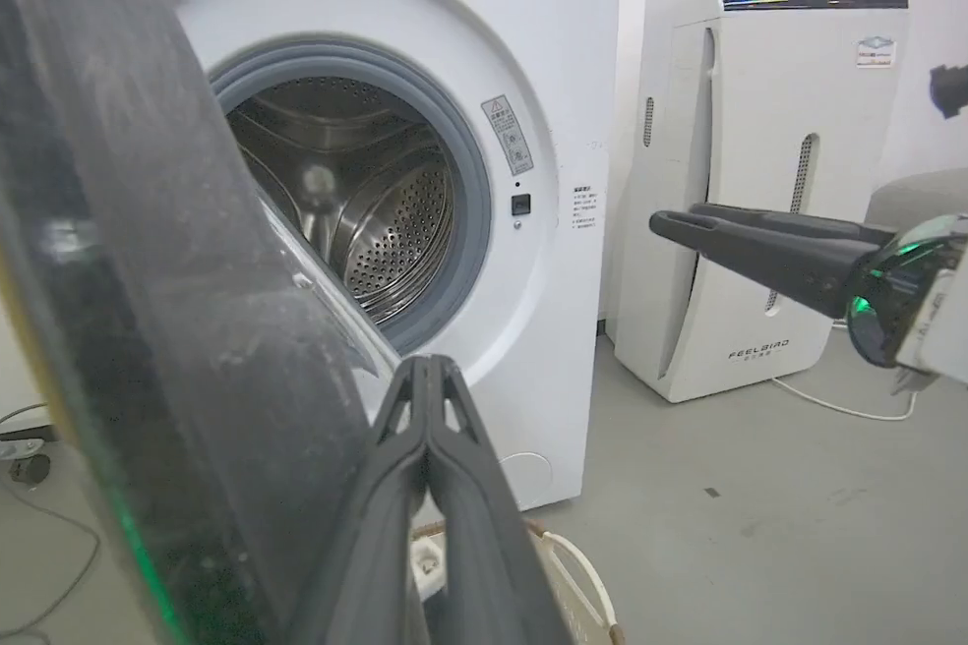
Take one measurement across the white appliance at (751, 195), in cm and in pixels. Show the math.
Physical span ≈ 41.9 cm
Endpoints: (630, 179), (864, 211)
Span in pixels = √((864 − 630)² + (211 − 179)²) = 236 px
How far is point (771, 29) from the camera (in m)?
0.66
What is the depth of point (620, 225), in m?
1.06
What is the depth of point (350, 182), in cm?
83.9
